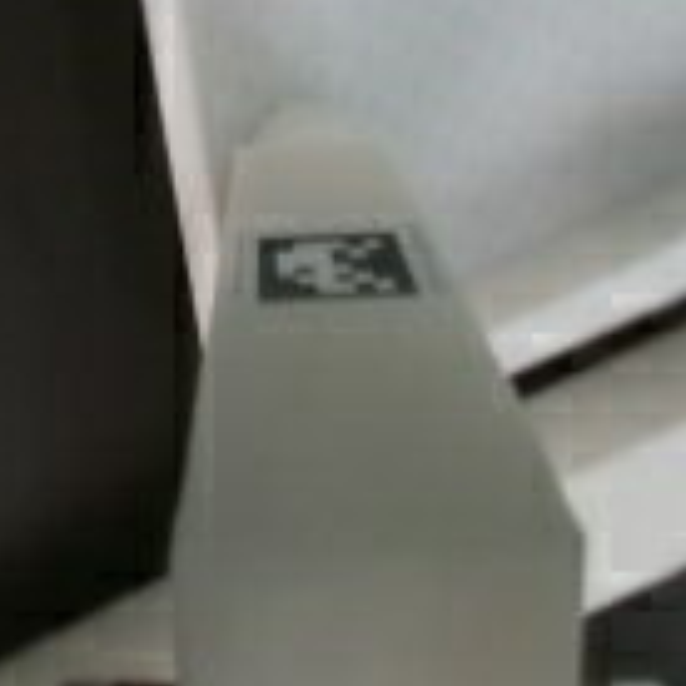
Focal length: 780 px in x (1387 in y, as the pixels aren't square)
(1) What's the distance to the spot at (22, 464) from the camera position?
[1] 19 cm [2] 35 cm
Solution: 1
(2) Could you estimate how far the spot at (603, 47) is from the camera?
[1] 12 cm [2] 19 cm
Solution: 2
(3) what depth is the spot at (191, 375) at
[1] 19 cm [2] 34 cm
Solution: 1
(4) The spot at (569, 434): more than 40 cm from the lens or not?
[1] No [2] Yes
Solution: 1
